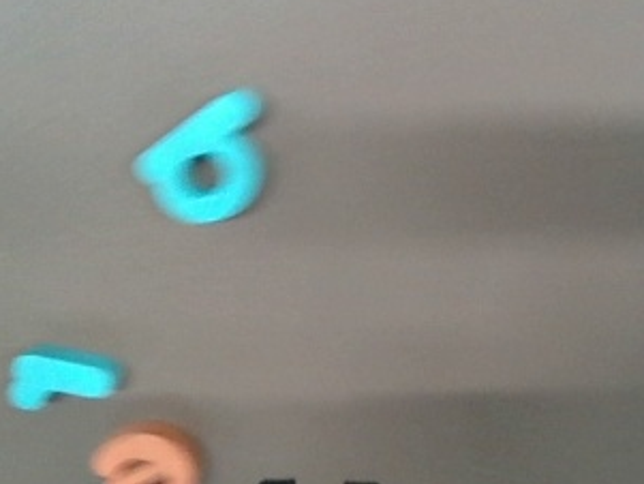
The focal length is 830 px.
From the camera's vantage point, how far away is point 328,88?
8.11 inches

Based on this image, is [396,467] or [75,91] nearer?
[75,91]

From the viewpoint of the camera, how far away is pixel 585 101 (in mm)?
202

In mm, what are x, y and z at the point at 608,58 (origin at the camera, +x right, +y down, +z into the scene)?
(71, -45, 198)

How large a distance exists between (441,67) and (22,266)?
122 mm

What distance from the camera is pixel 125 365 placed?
231 mm

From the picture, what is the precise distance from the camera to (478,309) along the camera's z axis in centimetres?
21.9

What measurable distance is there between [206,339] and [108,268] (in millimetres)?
32

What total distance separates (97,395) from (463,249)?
0.342ft

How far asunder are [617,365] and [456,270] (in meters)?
0.052

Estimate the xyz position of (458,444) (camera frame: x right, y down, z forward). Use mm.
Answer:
(38, 57, 230)

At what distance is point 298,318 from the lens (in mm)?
223

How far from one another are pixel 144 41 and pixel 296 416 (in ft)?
0.351

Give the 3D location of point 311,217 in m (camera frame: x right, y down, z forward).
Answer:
(-0.002, -0.006, 0.215)

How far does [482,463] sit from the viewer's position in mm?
231

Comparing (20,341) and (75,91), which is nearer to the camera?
(75,91)

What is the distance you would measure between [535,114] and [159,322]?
11.3 centimetres

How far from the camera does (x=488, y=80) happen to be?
7.96 inches

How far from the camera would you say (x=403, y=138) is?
0.682ft

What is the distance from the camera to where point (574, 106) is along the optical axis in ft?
0.663
